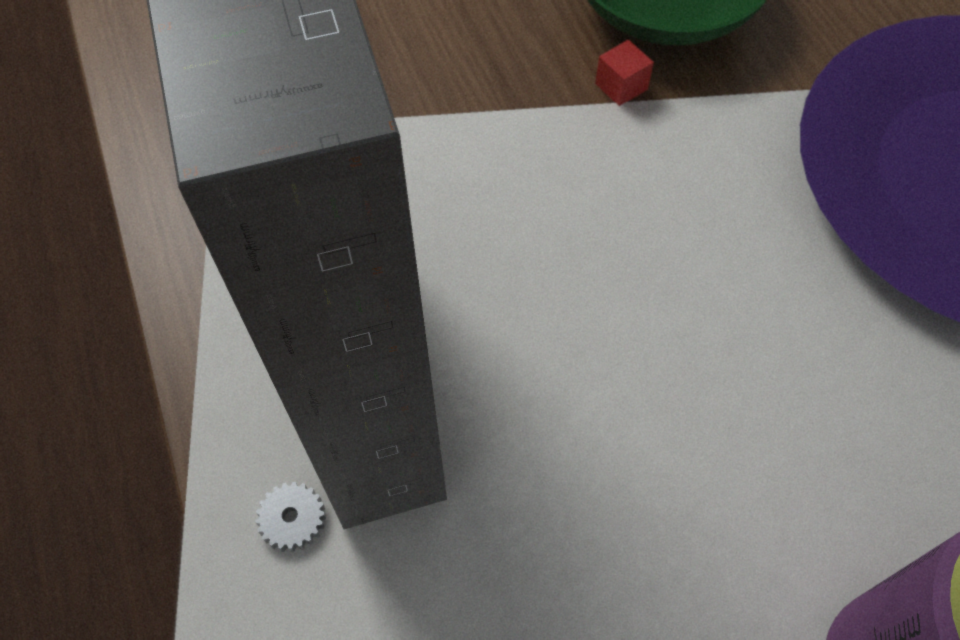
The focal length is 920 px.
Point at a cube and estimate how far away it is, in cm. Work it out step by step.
Position in the image: (623, 72)
Edge pixels: (605, 93), (641, 53)
Size in the image = sqrt((641 - 605)**2 + (93 - 53)**2) = 54 px
Physical size ~ 3.4 cm
Distance from the camera = focal length * physical size / size in the image = 920 * 3.4 / 54 = 57.9 cm
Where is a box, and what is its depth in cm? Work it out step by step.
Position in the image: (309, 231)
Edge pixels: (218, 269), (412, 236)
Size in the image = sqrt((412 - 218)**2 + (269 - 236)**2) = 197 px
Physical size ~ 5.6 cm
Distance from the camera = focal length * physical size / size in the image = 920 * 5.6 / 197 = 26.2 cm
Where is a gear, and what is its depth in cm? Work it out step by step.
Position in the image: (297, 528)
Edge pixels: (259, 517), (325, 517)
Size in the image = 325 - 259 = 66 px
Physical size ~ 3.4 cm
Distance from the camera = focal length * physical size / size in the image = 920 * 3.4 / 66 = 47.4 cm
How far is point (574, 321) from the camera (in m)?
0.535
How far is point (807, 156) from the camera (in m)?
0.568
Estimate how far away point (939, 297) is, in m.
0.521
